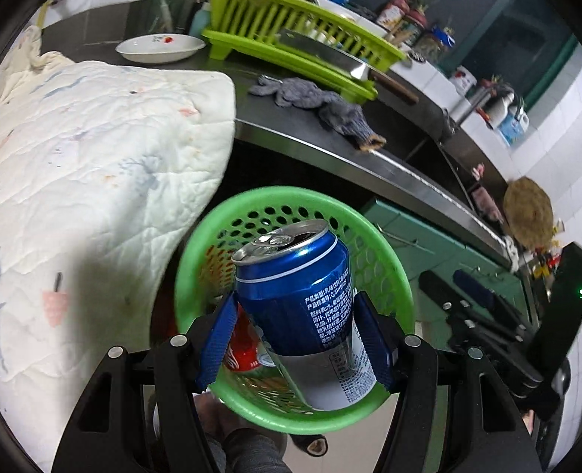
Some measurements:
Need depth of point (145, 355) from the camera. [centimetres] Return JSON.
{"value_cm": 7.0}
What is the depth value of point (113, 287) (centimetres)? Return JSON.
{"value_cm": 14.6}
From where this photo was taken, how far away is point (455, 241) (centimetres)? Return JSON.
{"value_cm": 45.8}
